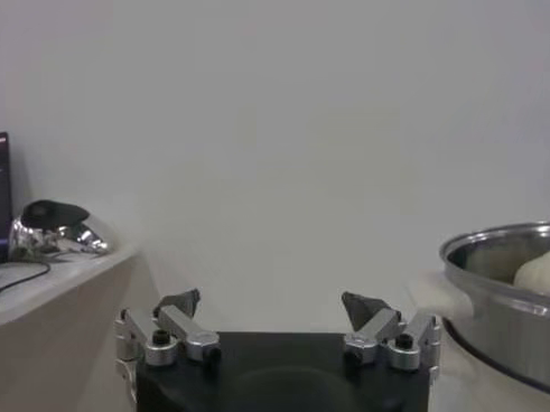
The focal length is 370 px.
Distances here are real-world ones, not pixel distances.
The segment joining point (304, 57) and point (188, 45) has a length of 23.0 cm.
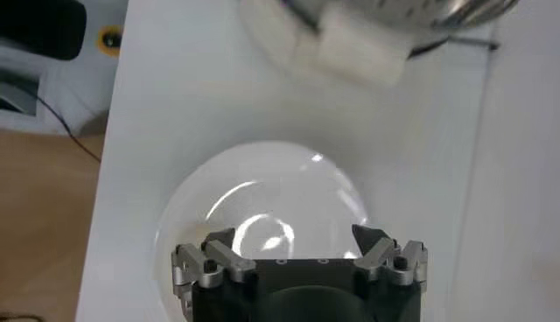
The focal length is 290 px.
The segment joining point (88, 248) and point (136, 297) has a length of 8.8 cm.
